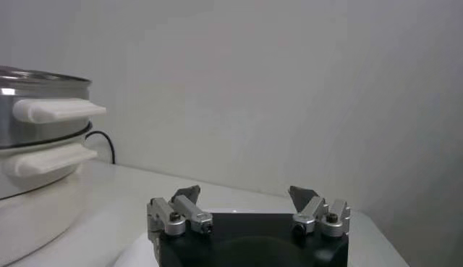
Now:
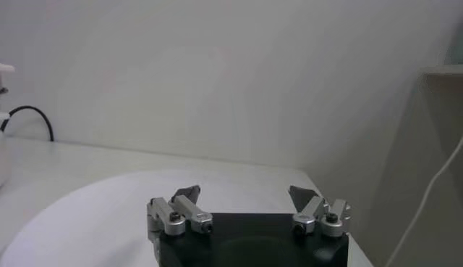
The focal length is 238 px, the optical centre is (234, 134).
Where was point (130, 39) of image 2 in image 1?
[195, 72]
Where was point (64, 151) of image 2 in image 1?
[126, 176]
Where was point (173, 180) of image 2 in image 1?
hidden
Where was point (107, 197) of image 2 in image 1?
hidden
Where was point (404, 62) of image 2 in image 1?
out of view
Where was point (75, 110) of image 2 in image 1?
[137, 136]
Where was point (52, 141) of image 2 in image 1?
[114, 163]
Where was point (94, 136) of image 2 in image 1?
[152, 162]
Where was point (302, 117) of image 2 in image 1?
[368, 158]
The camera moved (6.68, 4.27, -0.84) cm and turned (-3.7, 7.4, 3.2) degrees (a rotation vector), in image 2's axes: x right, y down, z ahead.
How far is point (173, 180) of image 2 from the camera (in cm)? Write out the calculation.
Match in image 1: hidden, so can't triangulate
Depth ≈ 43.2 cm
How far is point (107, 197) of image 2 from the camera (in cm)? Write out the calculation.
Match in image 1: hidden, so can't triangulate
Depth ≈ 35.5 cm
